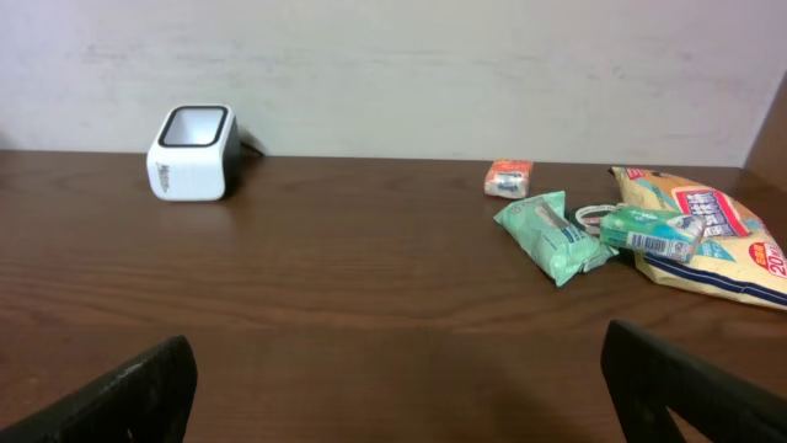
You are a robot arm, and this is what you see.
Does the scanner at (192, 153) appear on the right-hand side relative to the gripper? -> No.
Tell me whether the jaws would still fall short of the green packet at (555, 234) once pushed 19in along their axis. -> No.
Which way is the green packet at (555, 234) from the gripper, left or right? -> The green packet at (555, 234)? right.
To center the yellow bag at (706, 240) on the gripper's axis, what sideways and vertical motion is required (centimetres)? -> The gripper should go 29.1cm right and 9.8cm down.
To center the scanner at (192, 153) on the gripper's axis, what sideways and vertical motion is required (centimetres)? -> The in-plane displacement from the gripper axis to the scanner at (192, 153) amounts to 23.3cm left and 5.0cm down.
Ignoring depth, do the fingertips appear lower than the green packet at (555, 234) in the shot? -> Yes.
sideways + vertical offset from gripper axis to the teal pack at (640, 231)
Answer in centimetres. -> It's 21.8cm right and 8.3cm down in the gripper's frame.
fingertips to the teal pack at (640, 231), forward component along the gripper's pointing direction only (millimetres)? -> 242mm or so.
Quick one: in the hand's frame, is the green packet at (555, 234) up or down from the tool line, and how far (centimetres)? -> It's 9.9cm down in the gripper's frame.
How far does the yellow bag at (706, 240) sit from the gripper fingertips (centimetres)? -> Looks like 39.9cm.
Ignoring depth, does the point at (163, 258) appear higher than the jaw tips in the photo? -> Yes.
